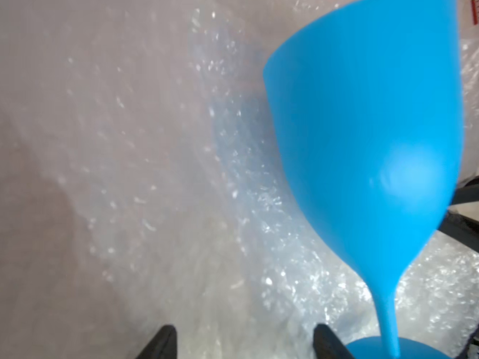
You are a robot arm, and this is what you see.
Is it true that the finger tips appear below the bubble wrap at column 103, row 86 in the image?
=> Yes.
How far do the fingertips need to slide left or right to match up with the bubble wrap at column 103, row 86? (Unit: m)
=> 0.067 metres to the left or so.
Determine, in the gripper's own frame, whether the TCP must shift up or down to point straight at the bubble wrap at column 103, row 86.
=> Move the gripper up.
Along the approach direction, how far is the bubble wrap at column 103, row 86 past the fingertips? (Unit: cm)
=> About 6.5 centimetres, forward only.
